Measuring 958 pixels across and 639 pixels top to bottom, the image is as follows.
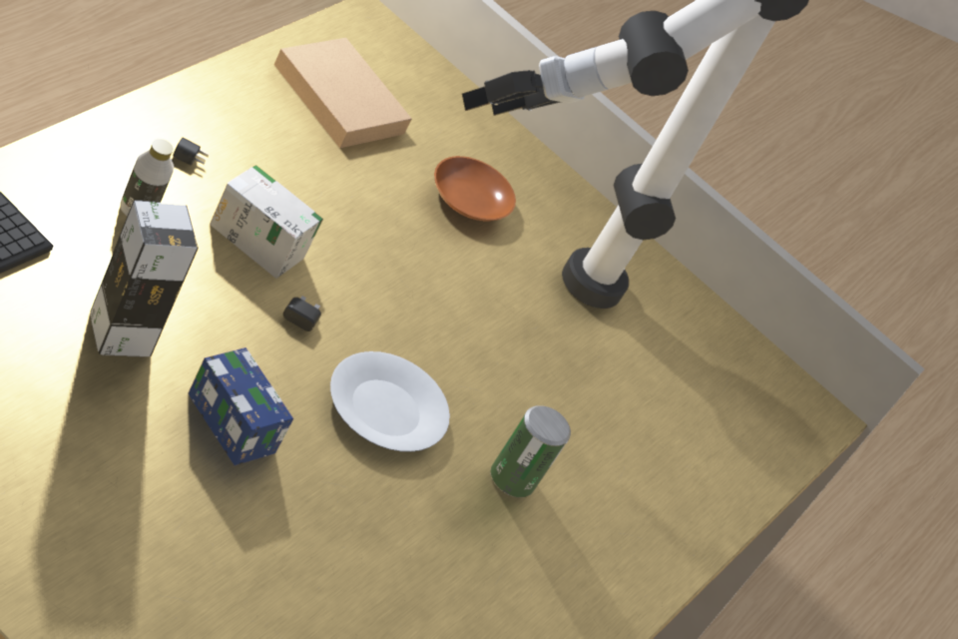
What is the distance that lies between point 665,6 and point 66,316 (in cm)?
284.0

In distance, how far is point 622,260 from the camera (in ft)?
9.60

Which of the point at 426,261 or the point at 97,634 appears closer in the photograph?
the point at 97,634

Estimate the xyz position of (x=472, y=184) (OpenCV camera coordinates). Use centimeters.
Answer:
(-1.0, -20.8, 304.3)

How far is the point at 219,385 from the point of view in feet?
8.11

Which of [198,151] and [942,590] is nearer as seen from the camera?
[198,151]

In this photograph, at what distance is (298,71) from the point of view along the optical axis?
3010 mm

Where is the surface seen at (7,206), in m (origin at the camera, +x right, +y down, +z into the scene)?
(-0.620, -0.149, 2.602)

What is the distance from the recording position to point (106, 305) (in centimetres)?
249.8

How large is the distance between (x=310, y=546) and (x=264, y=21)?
2.15 meters

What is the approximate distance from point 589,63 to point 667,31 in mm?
110

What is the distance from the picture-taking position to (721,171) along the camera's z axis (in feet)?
15.35

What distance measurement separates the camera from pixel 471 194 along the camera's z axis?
3026mm

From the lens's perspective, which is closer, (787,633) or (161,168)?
(161,168)

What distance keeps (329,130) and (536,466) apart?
0.69 metres

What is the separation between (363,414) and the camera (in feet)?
8.61

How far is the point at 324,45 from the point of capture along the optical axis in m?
3.08
